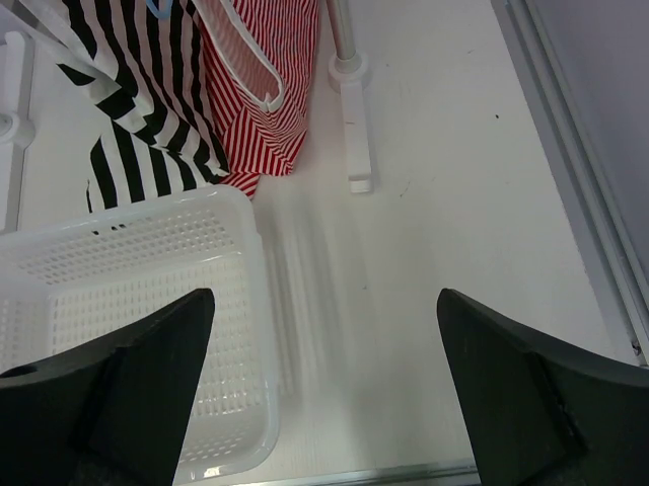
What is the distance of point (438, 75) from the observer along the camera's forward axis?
1.721 feet

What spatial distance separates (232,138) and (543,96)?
0.407 meters

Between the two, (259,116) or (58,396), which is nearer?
(58,396)

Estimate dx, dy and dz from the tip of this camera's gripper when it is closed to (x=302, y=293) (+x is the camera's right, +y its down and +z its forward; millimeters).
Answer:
(-28, 34, 312)

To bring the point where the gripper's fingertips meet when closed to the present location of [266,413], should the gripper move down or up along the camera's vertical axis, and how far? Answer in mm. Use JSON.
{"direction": "down", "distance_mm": 120}

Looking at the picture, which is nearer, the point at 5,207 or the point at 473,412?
the point at 473,412

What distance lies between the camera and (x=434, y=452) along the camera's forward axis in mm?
394

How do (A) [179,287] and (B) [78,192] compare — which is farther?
(B) [78,192]

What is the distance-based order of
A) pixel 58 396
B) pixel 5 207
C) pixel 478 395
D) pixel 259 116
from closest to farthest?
1. pixel 58 396
2. pixel 478 395
3. pixel 259 116
4. pixel 5 207

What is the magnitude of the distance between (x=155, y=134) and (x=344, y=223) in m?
0.225

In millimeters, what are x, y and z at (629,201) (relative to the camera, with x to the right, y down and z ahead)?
(345, -52, 450)

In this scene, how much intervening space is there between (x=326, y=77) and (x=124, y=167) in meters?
0.307

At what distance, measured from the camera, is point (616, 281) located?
1.434 feet

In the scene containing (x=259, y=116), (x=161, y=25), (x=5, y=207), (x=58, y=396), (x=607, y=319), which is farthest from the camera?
(x=5, y=207)

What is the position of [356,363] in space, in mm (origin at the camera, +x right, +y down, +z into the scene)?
(30, 126, 429)

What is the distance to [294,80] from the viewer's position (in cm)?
45.1

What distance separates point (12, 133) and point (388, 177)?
54.3cm

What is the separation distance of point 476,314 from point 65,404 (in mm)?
99

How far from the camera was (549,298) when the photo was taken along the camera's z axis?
1.387 ft

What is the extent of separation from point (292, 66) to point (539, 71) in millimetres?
336

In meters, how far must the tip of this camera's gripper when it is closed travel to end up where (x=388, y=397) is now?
0.306

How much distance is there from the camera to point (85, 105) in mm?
596

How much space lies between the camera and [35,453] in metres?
0.061

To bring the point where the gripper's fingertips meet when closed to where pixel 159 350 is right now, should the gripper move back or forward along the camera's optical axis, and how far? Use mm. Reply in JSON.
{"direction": "back", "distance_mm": 47}

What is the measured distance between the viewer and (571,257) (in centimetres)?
43.3

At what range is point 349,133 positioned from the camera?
0.495m

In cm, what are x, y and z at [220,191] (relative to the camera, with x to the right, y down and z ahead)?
(-10.8, -5.5, 39.6)
